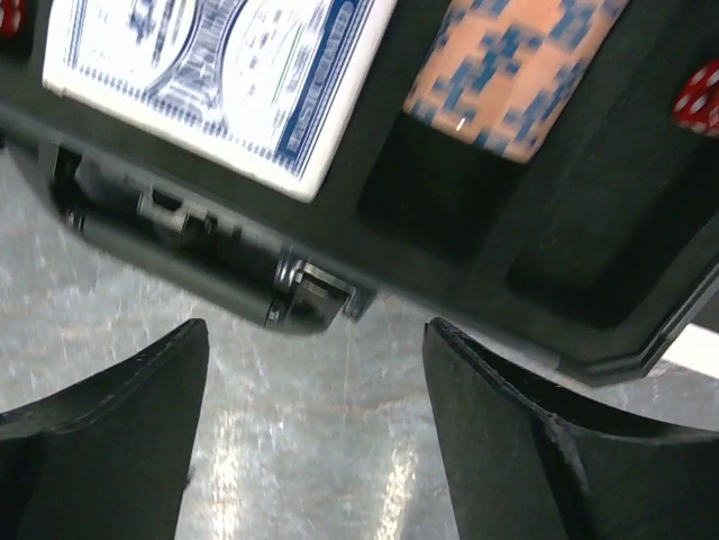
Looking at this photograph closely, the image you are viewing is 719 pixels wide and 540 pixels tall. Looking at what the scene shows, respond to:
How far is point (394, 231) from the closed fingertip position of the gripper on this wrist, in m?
0.04

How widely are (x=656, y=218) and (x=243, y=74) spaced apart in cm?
13.5

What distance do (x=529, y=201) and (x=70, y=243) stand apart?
0.21 meters

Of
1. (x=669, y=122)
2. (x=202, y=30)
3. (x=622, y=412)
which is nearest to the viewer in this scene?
(x=622, y=412)

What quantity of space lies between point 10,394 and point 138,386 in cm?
25.0

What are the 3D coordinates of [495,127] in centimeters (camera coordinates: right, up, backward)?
(3.4, 3.6, -12.5)

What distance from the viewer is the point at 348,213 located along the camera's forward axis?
0.15 meters

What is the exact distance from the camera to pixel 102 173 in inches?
7.90

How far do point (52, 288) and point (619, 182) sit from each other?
0.26 m

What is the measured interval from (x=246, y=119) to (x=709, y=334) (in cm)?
20.2

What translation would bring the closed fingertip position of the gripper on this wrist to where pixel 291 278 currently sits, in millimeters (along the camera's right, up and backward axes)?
(-10, 14, -19)

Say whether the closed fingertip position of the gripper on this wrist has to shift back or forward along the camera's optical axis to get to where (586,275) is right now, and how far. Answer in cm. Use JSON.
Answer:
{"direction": "forward", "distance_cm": 2.3}

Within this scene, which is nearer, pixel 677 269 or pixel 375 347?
pixel 677 269

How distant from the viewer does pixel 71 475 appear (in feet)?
0.21

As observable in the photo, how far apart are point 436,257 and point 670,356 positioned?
12.6 centimetres

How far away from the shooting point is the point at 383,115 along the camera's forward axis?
0.463ft

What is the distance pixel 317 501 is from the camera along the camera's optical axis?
10.63 inches

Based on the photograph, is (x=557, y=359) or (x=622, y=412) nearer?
(x=622, y=412)

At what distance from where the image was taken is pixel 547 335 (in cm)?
16.3

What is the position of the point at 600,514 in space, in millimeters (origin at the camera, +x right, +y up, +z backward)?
(29, -30, -61)

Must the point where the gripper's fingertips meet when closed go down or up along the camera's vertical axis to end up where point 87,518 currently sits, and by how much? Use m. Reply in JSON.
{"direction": "down", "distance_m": 0.019}

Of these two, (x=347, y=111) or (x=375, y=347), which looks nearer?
(x=347, y=111)

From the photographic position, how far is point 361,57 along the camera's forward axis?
0.13m

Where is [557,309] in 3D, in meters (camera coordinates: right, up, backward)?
(0.064, -0.013, -0.164)

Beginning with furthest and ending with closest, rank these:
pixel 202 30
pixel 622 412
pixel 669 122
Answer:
1. pixel 669 122
2. pixel 202 30
3. pixel 622 412

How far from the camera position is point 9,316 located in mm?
249

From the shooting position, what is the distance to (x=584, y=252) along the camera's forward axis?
0.17 m
